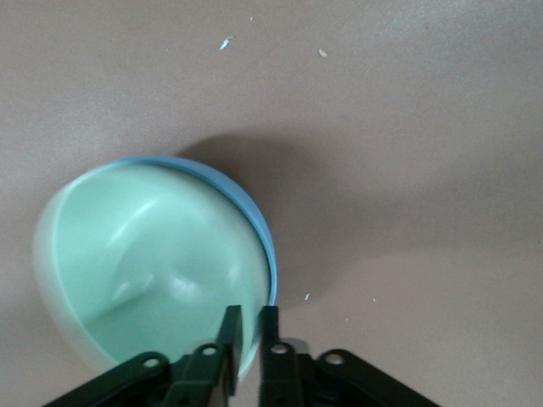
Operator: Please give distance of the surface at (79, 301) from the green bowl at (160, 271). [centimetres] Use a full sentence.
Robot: In the real scene, the surface at (79, 301) and the green bowl at (160, 271) are separated by 4.6cm, point to point.
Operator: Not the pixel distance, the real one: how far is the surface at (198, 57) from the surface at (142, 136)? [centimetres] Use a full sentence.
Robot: In the real scene, the surface at (198, 57) and the surface at (142, 136) are separated by 6.7cm, point to point.
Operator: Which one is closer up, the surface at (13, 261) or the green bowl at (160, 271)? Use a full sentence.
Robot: Between the surface at (13, 261) and the green bowl at (160, 271), the lens is nearest to the green bowl at (160, 271).
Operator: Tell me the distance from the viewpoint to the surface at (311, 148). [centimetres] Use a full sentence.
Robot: From the look of it, the surface at (311, 148) is 21.1cm from the camera.
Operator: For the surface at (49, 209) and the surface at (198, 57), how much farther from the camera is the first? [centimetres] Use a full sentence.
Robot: Compared with the surface at (198, 57), the surface at (49, 209) is farther from the lens by 5.5cm.
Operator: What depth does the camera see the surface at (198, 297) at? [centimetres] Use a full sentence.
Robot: The range from the camera to the surface at (198, 297) is 20.2cm.
